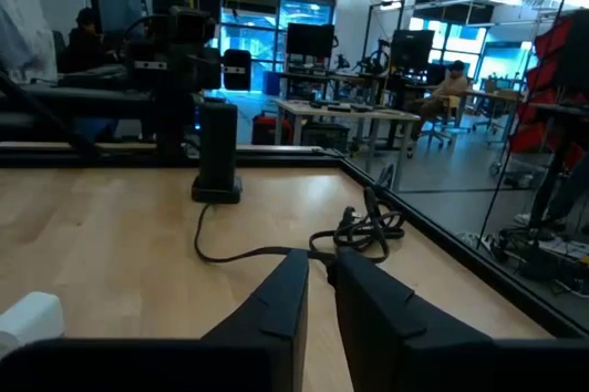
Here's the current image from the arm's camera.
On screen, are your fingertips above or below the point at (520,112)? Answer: Below.
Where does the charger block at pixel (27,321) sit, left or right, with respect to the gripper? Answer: Left.
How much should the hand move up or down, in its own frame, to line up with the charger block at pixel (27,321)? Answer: Down 116 mm.
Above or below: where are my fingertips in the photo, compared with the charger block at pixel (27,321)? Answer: Above.
